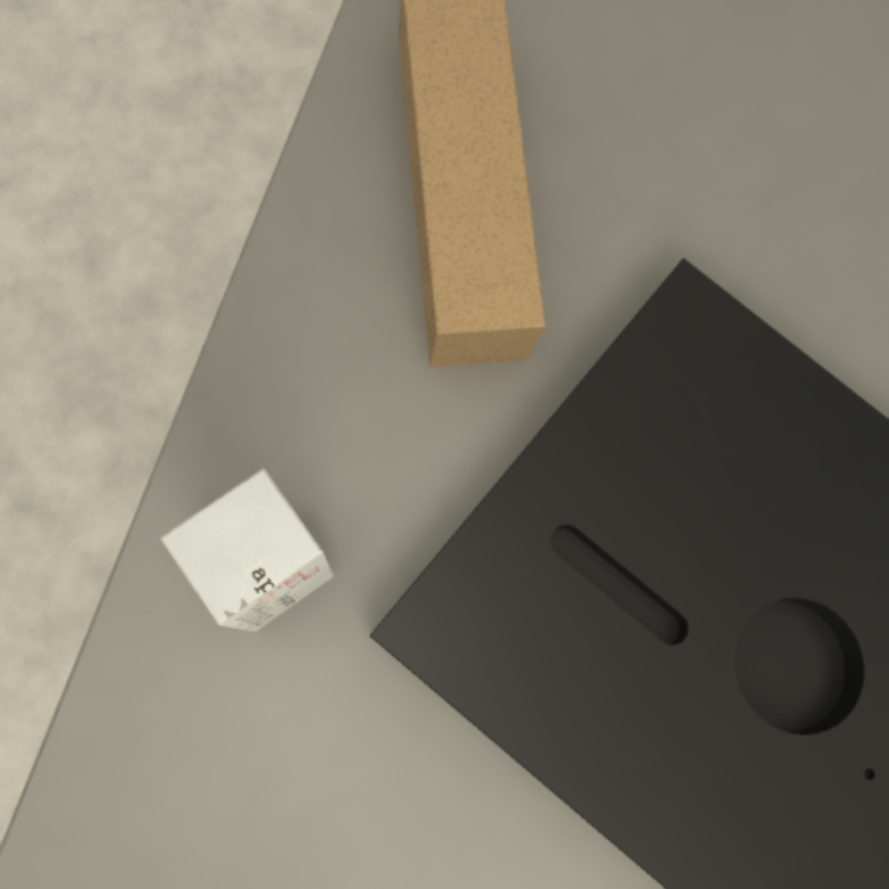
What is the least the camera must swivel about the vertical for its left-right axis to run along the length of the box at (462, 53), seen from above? around 85 deg
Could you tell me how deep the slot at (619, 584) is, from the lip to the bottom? around 0.5 inches
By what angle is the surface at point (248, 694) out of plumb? around 90 deg
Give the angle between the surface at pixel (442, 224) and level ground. around 0 deg
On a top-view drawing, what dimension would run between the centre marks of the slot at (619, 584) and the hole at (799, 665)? around 3.0 inches
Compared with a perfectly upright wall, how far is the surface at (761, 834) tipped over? around 90 deg
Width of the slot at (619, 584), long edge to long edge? around 0.5 inches
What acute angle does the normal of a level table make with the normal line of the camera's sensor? around 13 deg
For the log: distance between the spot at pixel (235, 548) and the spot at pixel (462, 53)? around 8.9 inches
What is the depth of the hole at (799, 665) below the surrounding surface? around 0.6 inches
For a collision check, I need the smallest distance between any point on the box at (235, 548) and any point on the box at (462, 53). around 3.3 inches
